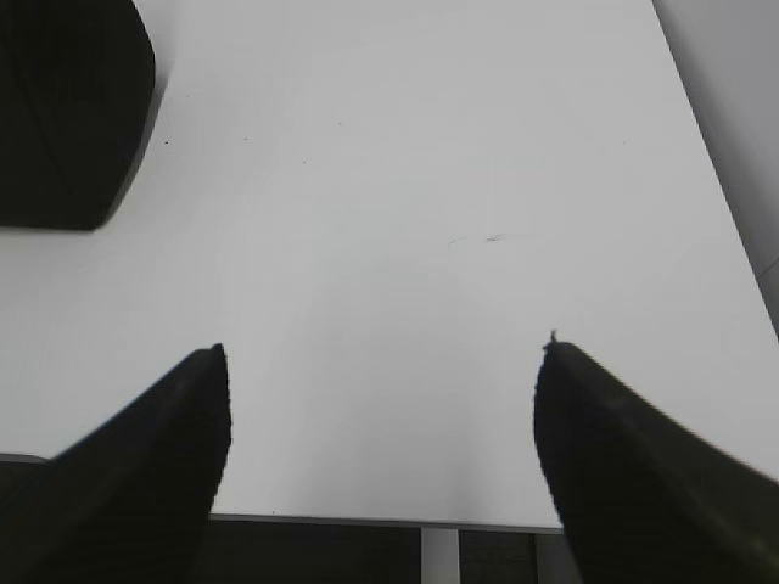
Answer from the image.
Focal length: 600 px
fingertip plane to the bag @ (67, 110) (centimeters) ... 23.4
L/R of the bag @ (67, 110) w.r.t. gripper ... left
